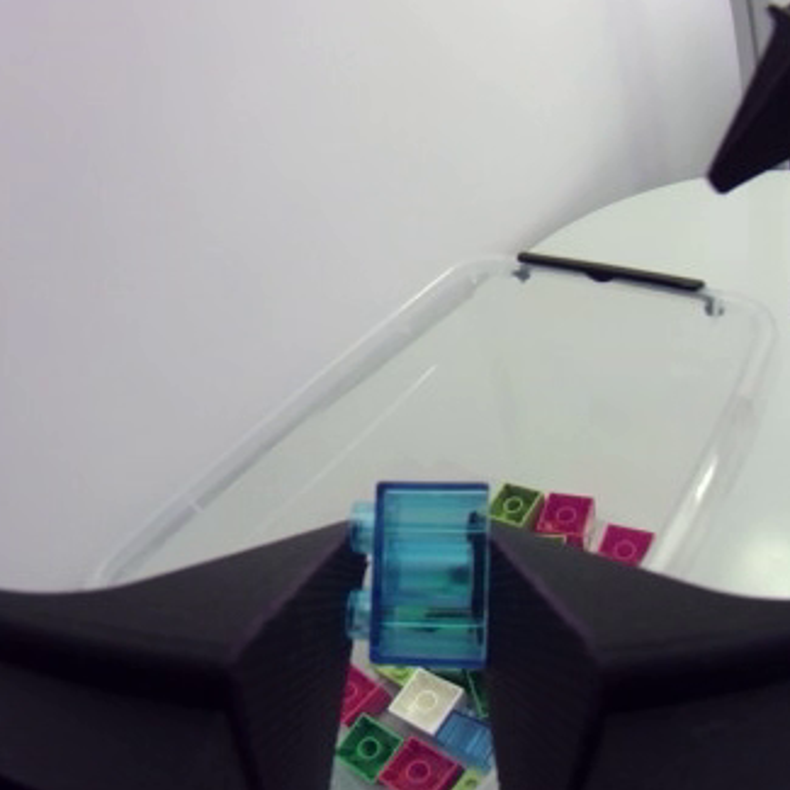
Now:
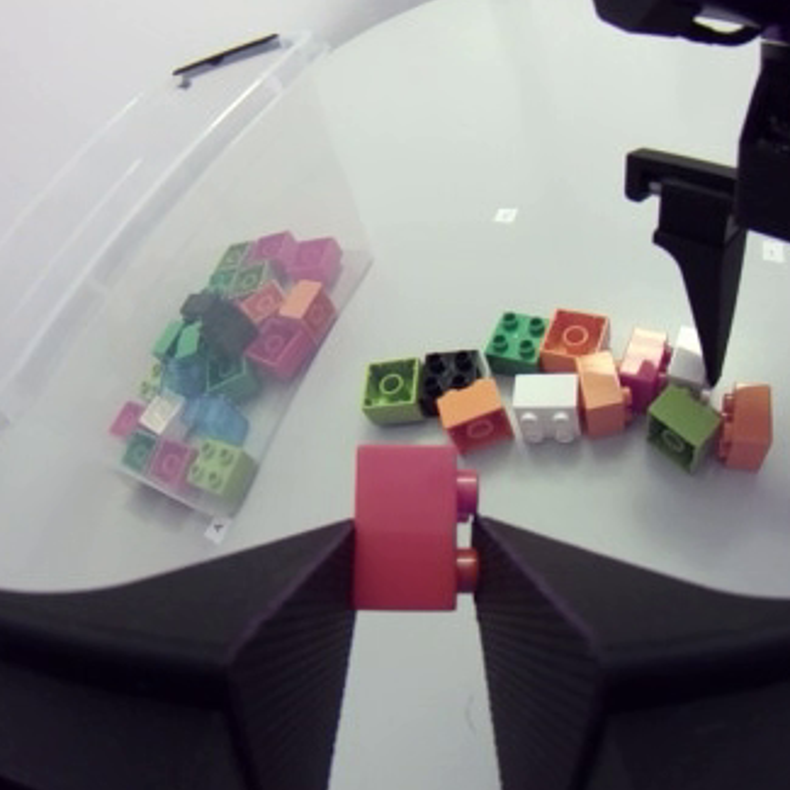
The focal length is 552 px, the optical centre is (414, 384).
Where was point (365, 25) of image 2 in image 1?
[620, 185]
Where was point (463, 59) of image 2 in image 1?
[758, 283]
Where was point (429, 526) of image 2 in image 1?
moved
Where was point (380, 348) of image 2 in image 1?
hidden
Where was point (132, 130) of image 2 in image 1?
[442, 320]
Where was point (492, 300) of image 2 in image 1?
out of view
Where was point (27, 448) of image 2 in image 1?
hidden
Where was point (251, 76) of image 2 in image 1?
[644, 322]
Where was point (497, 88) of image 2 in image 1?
out of view
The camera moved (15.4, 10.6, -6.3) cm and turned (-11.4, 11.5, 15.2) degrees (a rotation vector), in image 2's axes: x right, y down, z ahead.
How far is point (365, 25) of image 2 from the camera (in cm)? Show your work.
Same point in image 1: (620, 185)
Lens distortion: too large to triangulate
Depth ≈ 87.5 cm
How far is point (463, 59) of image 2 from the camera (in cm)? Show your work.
Same point in image 1: (758, 283)
Lens distortion: too large to triangulate
Depth ≈ 59.1 cm
